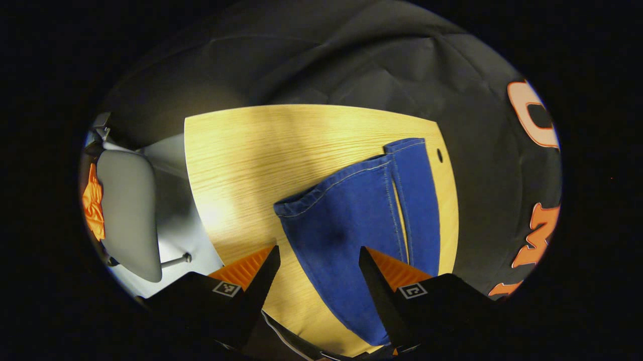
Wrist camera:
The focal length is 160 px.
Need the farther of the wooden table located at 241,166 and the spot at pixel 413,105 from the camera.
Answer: spot at pixel 413,105
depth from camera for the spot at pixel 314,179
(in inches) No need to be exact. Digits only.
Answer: 8
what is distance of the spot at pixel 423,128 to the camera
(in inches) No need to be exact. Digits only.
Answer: 16
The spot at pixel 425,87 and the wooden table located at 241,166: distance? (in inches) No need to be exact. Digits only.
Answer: 27
